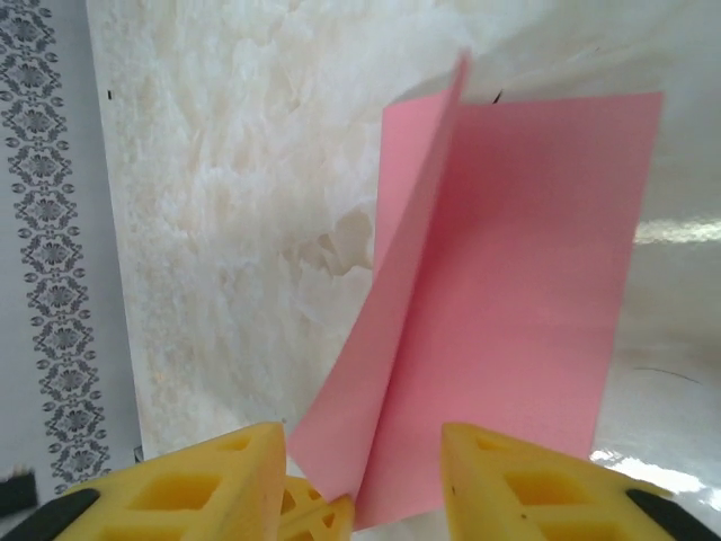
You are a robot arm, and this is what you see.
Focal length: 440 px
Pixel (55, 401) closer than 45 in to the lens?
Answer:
yes
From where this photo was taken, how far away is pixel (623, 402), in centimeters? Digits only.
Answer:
11.4
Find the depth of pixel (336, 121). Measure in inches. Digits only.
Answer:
7.5
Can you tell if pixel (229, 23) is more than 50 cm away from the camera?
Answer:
no
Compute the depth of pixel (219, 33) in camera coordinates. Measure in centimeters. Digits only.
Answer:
27.1
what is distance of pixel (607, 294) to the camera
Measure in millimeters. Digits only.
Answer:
114
